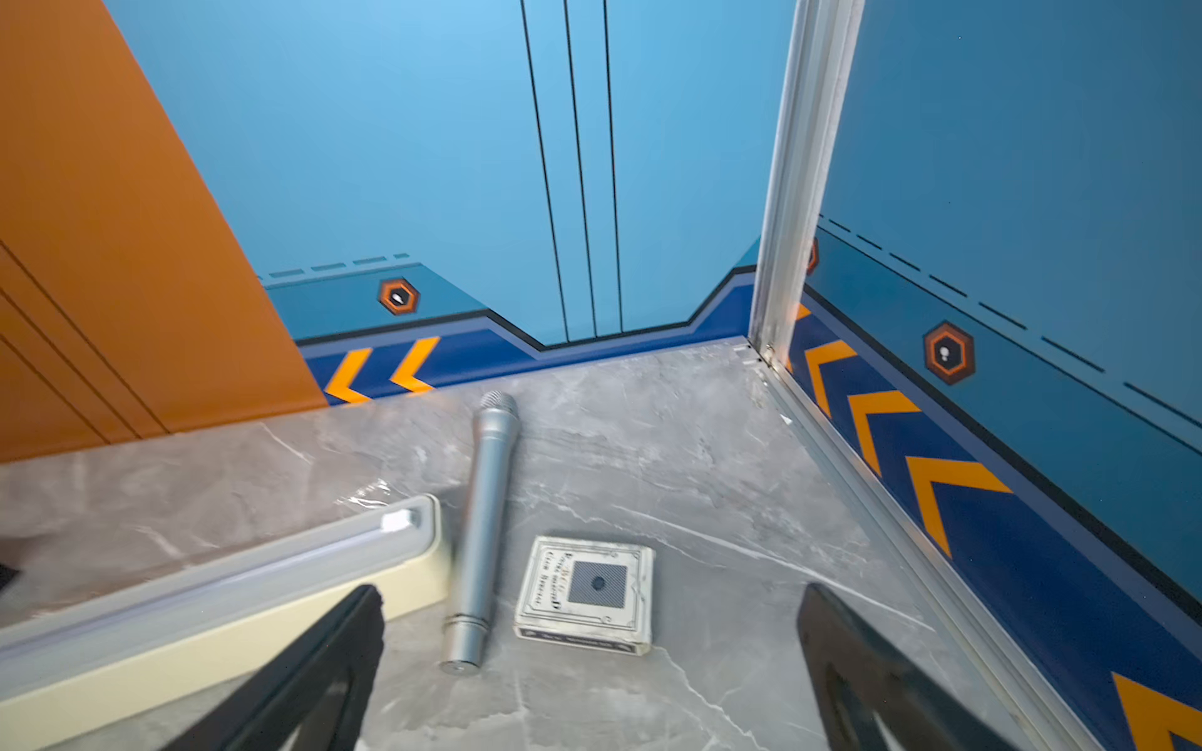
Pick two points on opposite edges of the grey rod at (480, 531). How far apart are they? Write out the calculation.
Actual size ≈ 22.7 cm
Edge pixels: (459, 674), (501, 393)
Size in pixels = sqrt((501 - 459)^2 + (674 - 393)^2) = 284 px
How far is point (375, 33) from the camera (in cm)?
36.5
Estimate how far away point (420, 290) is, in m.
0.50
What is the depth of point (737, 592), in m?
0.31
